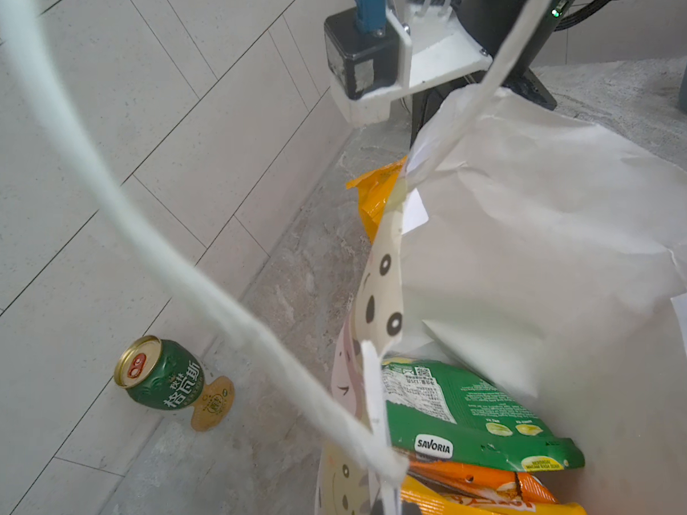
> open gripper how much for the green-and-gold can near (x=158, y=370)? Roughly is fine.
8 cm
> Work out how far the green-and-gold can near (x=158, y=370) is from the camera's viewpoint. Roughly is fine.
37 cm
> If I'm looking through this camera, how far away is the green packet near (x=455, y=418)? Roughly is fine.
24 cm
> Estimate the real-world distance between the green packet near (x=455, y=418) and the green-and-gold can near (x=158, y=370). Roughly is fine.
30 cm
